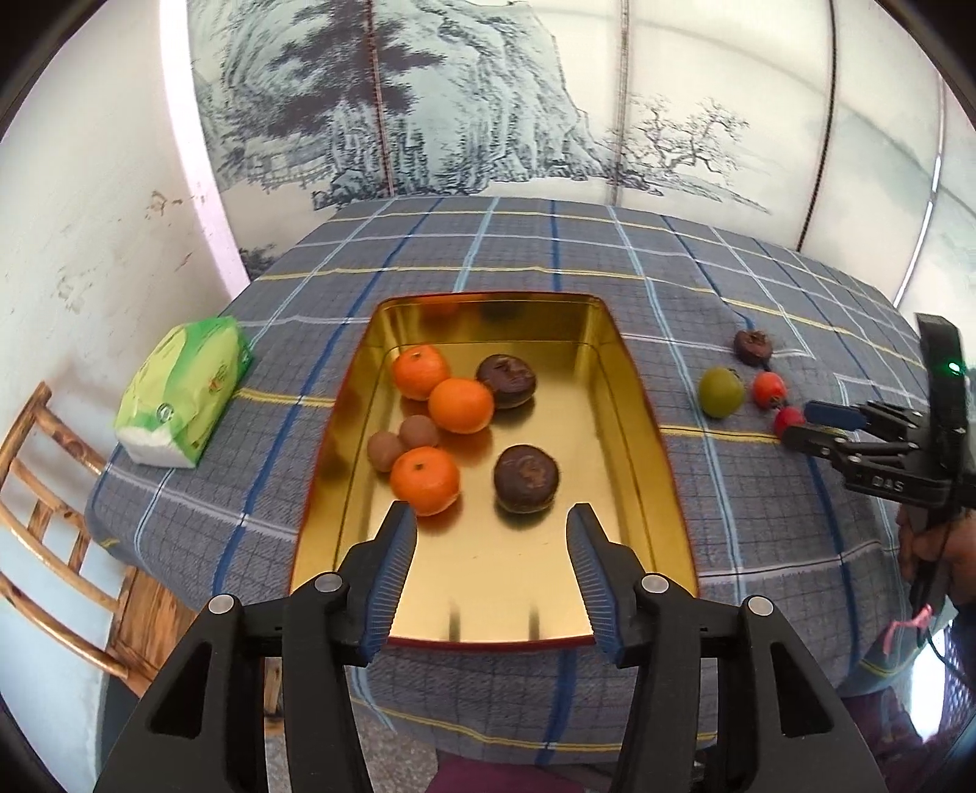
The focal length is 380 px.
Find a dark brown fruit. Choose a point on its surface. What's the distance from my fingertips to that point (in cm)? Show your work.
Where the fingertips would meet: pixel (489, 510), depth ≈ 13.1 cm
Dark brown fruit: pixel (526, 474), depth ≈ 19.9 cm
Ahead = object depth - fingertip depth = 19.9 - 13.1 = 6.8 cm
Right of the fingertips ≈ 2.0 cm
Down from the fingertips ≈ -0.2 cm
Total distance = sqrt(ahead^2 + right^2 + down^2) = sqrt(6.8^2 + 2.0^2 + (-0.2)^2) = 7.1 cm
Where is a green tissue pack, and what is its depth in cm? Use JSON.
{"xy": [177, 394], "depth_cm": 21.7}
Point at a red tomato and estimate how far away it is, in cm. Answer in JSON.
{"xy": [767, 387], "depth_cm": 24.6}
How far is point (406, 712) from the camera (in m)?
0.15
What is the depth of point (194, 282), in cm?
75.3
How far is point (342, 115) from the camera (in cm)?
56.7
